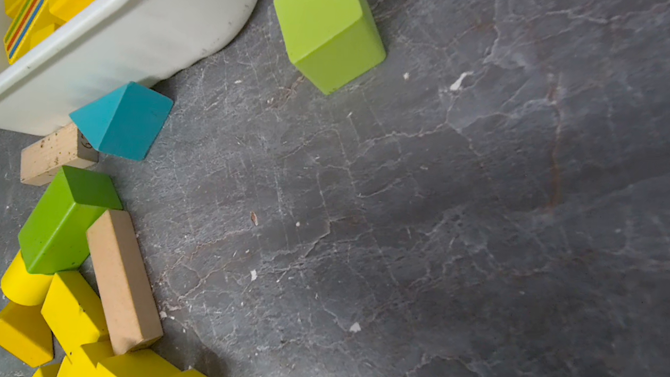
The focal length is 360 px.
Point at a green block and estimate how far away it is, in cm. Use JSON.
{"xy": [325, 17], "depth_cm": 12.9}
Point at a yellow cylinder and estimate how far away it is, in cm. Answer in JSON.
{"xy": [23, 285], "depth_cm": 22.6}
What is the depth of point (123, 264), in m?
0.198
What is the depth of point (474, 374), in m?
0.121
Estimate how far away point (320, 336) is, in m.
0.150
